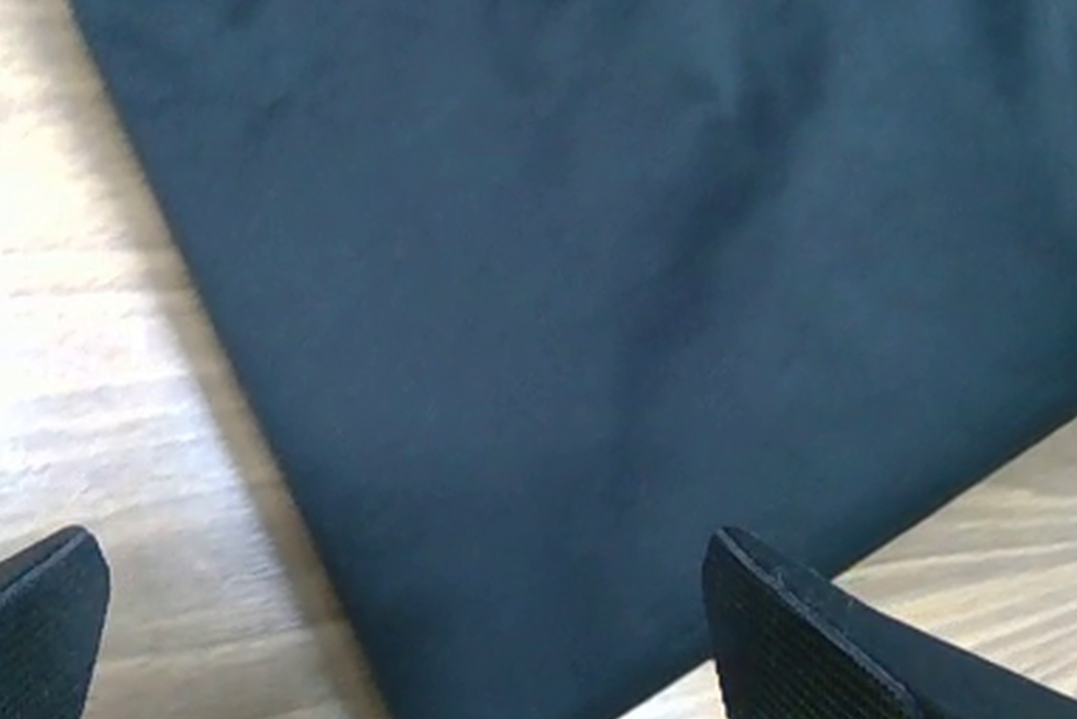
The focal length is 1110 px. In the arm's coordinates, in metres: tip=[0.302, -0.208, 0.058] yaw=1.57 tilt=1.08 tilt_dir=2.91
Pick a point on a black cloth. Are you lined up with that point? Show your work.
Black cloth: pixel (647, 133)
Going straight down, the gripper lands at: (302, 562)
Error right in the picture ≈ 0.069 m
Error up in the picture ≈ 0.086 m
Picture right, in the arm's axes = (cos(yaw), sin(yaw)) = (cos(1.57), sin(1.57)) = (0.001, 1.000)
Picture up, in the arm's axes = (-sin(yaw), cos(yaw)) = (-1.000, 0.001)
Move = error right × picture right + error up × picture up = 0.069 × (0.001, 1.000) + 0.086 × (-1.000, 0.001) = (-0.086, 0.069) m
New position = tip + move = (0.302, -0.208) + (-0.086, 0.069) = (0.216, -0.139) m
Distance to move = √((-0.086)² + 0.069²) = 0.110 m
Lined up (within 0.02 m)? 0.110 ≥ 0.02, so no
